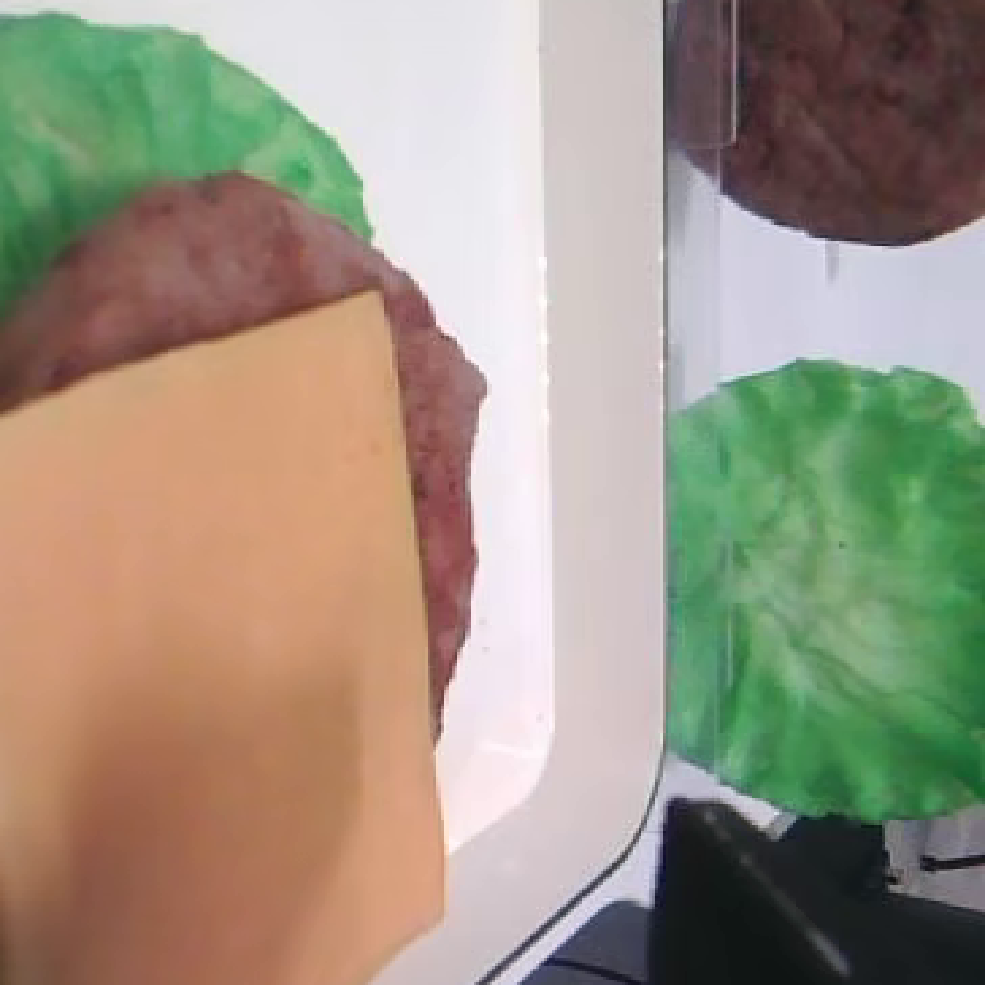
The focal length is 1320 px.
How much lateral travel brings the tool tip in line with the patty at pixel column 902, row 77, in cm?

right: 12.1

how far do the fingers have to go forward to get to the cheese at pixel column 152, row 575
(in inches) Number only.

0.3

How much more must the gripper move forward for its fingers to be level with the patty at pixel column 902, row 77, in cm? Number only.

20.1

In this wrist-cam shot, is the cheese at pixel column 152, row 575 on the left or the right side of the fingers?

left

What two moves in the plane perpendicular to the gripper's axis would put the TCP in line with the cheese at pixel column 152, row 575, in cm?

left: 1.8, up: 2.5

